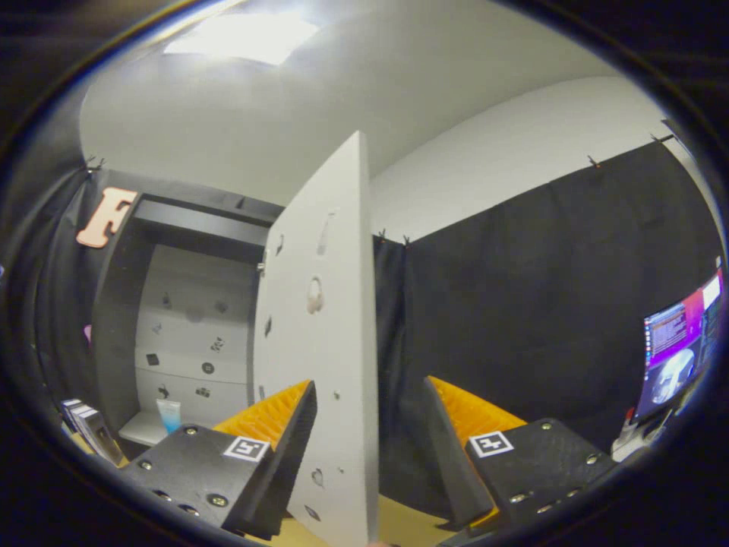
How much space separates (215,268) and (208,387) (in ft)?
1.47

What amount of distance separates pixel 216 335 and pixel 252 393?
0.24 meters

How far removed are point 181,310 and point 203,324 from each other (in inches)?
3.65

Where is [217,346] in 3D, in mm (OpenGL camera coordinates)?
(-463, -257, -653)

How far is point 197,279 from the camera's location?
69.2 centimetres

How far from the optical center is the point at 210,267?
2.406 feet

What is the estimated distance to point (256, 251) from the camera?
0.72 m

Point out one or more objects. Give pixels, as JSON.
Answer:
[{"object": "small tube", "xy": [168, 415]}, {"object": "cabinet shelf", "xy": [142, 430]}]

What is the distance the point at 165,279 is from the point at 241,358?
390mm

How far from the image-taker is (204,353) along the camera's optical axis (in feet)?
2.03

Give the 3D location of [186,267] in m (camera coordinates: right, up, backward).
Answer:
(-0.594, 0.029, -0.678)

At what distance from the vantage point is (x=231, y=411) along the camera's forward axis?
0.58 m

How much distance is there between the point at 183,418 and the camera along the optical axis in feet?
1.57

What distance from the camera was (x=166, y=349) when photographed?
0.54m

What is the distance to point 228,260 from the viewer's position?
30.78 inches
